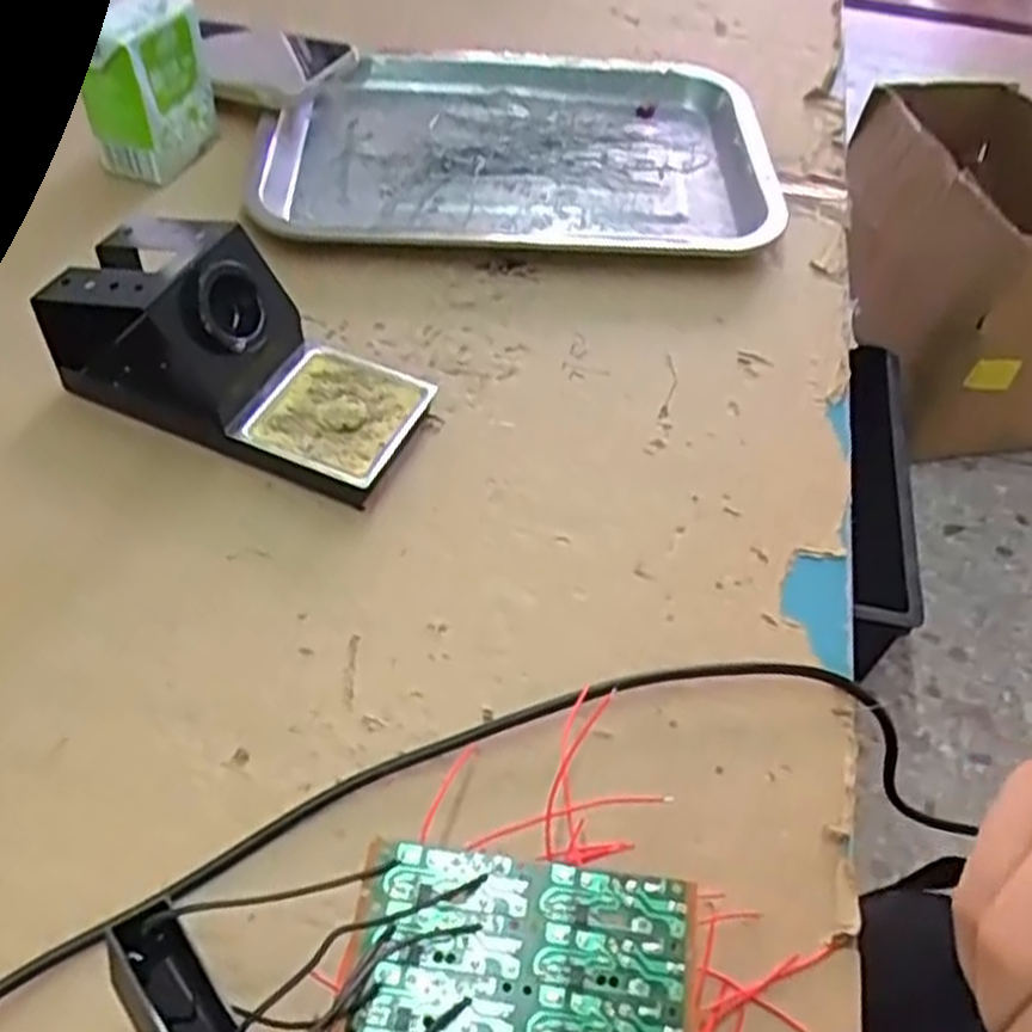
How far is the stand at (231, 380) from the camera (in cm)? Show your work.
Endpoints: (63, 271), (423, 419)
Physical span ≈ 17.5 cm
Span in the image = √((423 - 63)² + (419 - 271)²) = 389 px
Focal length ≈ 950 px
Distance from the camera = focal length · physical span / span in the image = 950 · 17.5 / 389 = 42.7 cm
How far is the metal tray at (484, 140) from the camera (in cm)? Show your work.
Endpoints: (256, 143), (774, 164)
Physical span ≈ 32.3 cm
Span in the image = √((774 - 256)² + (164 - 143)²) = 518 px
Distance from the camera = focal length · physical span / span in the image = 950 · 32.3 / 518 = 59.2 cm
